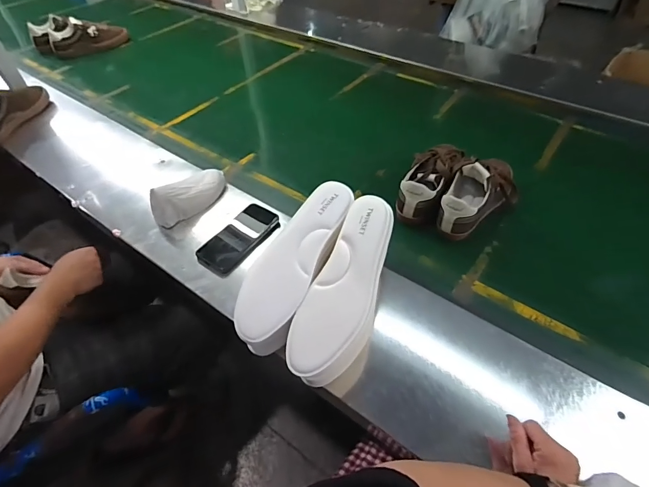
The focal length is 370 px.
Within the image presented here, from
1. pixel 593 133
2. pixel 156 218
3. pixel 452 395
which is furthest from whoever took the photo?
pixel 593 133

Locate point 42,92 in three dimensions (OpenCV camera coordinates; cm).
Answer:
(-79.6, -42.6, 103.5)

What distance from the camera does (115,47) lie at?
139.2cm

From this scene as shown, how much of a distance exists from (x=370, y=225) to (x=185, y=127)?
737 mm

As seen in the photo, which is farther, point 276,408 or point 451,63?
point 451,63

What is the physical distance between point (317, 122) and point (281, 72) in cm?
33.0

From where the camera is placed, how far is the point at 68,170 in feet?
2.847

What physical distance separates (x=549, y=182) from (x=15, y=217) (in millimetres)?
2182

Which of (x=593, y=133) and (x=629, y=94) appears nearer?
(x=593, y=133)

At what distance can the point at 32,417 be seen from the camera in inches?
27.26

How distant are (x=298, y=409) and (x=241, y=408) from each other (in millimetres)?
188

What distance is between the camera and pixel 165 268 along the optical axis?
668 millimetres

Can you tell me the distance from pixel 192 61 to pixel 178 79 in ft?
0.298

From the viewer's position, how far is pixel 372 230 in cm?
52.0

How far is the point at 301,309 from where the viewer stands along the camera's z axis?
502mm

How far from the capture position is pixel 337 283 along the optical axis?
0.504 metres

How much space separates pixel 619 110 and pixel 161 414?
1.662 metres

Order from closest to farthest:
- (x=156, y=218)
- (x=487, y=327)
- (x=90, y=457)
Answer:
1. (x=487, y=327)
2. (x=156, y=218)
3. (x=90, y=457)

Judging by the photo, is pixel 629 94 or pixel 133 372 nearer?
pixel 133 372

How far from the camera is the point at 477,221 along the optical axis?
0.712m

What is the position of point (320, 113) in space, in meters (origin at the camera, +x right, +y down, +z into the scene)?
(-0.011, -0.370, 1.043)

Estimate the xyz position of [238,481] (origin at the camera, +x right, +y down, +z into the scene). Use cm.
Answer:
(-25.1, 69.8, 107.5)

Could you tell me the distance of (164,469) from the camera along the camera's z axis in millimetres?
1099
